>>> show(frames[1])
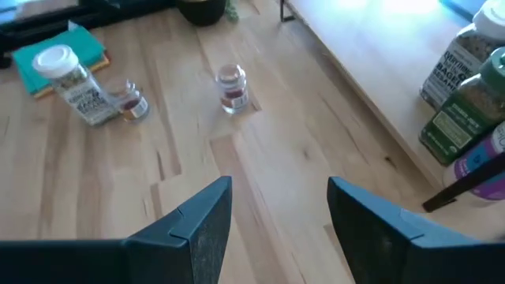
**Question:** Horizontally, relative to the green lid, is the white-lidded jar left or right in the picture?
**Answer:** Left

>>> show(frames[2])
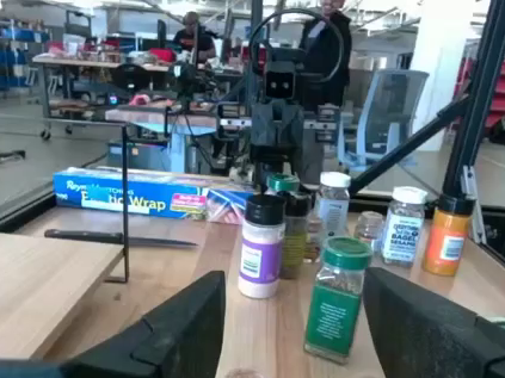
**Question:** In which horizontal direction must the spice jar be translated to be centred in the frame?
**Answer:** Left

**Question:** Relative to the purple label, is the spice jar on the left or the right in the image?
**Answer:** Right

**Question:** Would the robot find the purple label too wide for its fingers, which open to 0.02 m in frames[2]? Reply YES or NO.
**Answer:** YES

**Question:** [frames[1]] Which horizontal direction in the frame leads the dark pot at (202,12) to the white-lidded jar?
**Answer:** Left

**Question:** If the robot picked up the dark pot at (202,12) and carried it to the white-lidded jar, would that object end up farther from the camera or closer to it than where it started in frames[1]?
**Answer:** Closer

